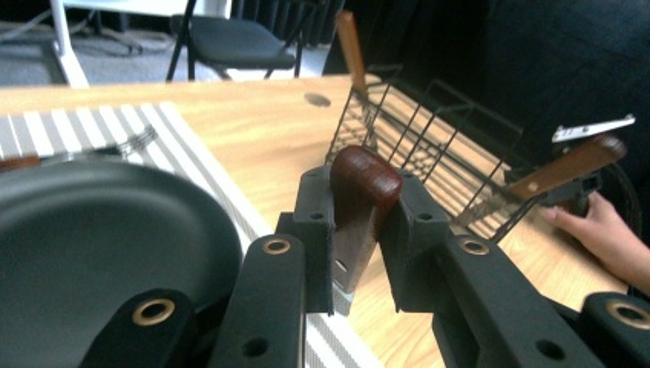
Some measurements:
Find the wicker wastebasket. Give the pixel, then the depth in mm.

I can't find the wicker wastebasket in this picture.

So how far away from us is the matt black pan at pixel (83, 253) in this picture?

The depth is 245mm.

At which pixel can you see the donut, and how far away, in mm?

No donut in view, so I can't say.

